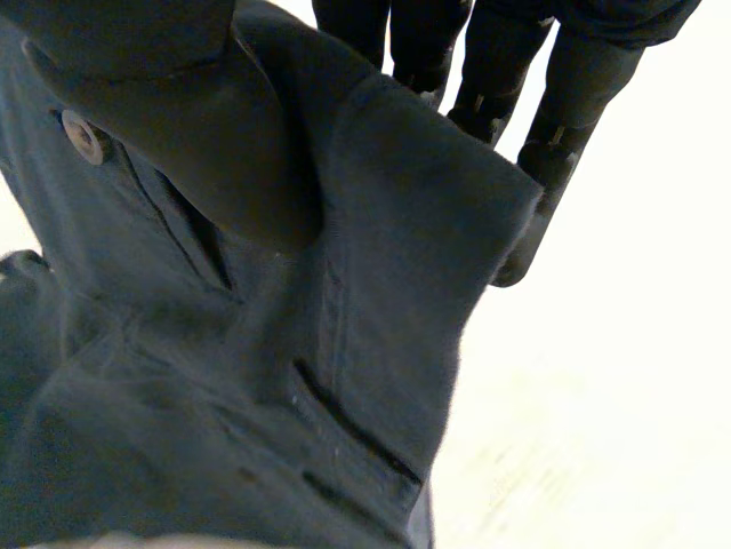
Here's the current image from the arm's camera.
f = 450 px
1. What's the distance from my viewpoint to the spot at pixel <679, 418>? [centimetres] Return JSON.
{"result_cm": 52.9}
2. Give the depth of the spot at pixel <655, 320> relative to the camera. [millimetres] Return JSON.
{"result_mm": 583}
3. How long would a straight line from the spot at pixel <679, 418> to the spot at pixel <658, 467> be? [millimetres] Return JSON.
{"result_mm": 67}
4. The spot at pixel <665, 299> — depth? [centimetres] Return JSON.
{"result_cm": 59.6}
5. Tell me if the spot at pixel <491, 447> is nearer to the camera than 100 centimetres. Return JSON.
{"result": true}
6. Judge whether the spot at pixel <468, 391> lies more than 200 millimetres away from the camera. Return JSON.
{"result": true}
